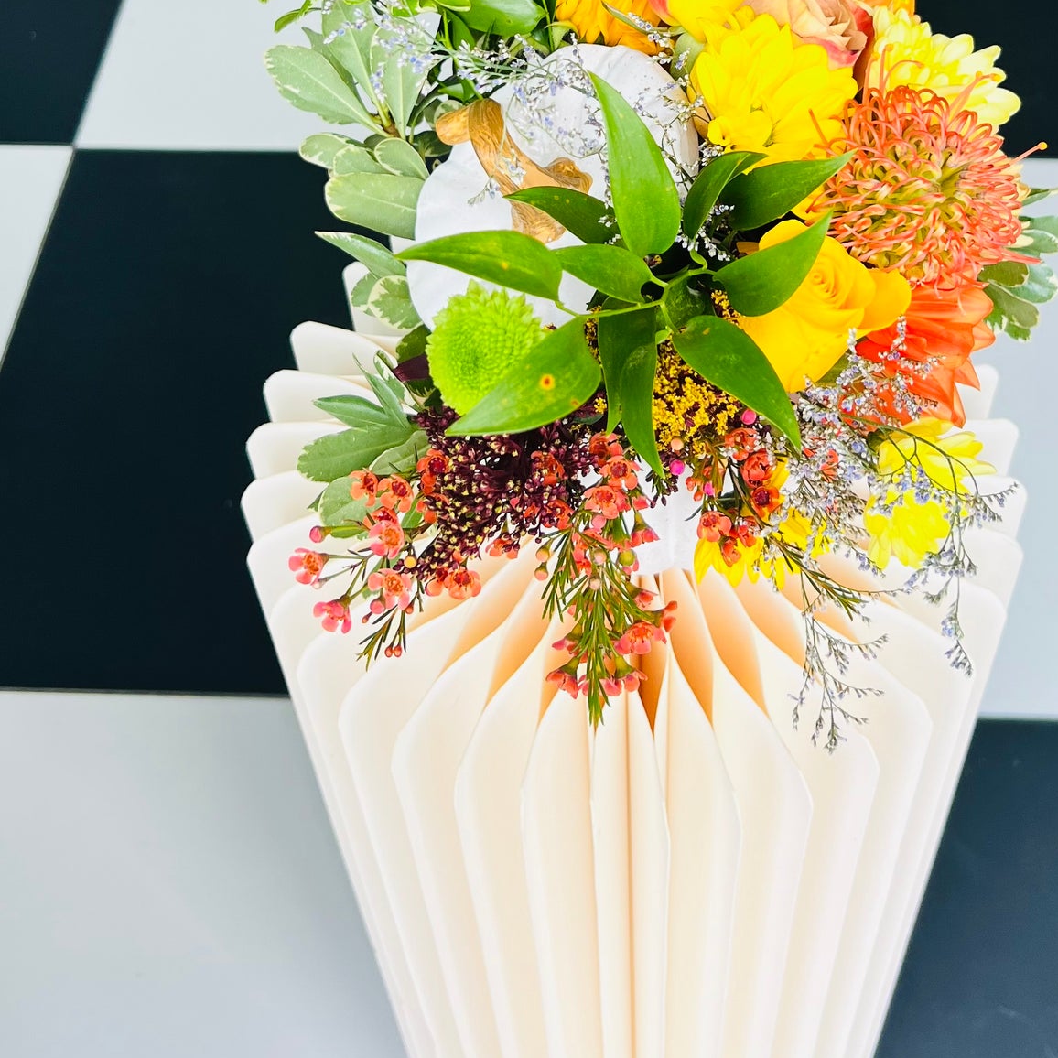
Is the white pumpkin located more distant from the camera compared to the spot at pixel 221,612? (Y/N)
N
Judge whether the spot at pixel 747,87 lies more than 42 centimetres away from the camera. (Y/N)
Y
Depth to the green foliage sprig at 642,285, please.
94.5 centimetres
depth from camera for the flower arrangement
92.3 centimetres
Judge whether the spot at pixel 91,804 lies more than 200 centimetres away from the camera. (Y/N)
N
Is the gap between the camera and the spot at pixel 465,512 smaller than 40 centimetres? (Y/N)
N
